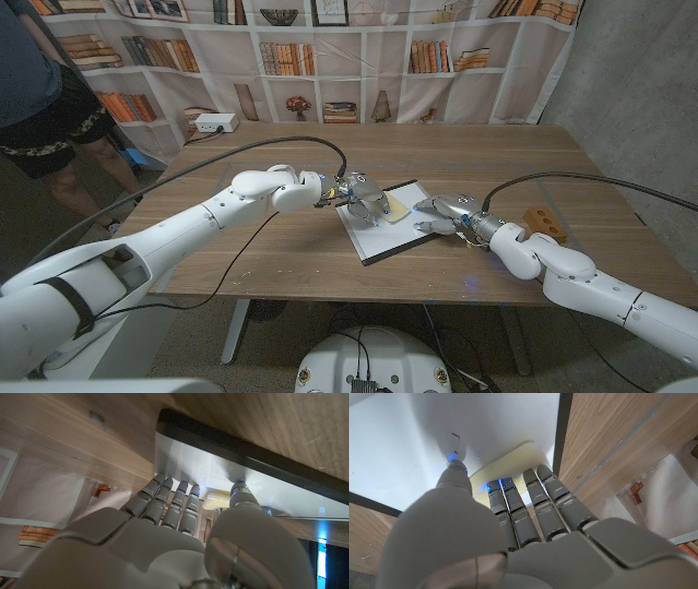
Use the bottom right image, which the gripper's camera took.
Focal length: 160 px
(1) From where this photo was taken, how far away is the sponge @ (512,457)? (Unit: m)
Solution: 0.152 m
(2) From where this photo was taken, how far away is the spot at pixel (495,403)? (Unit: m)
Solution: 0.124 m
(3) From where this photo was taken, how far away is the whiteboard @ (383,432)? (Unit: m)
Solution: 0.102 m
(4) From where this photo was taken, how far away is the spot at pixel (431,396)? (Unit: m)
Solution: 0.099 m
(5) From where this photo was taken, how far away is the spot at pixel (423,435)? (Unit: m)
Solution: 0.117 m
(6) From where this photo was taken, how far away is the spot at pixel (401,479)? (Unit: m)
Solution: 0.140 m
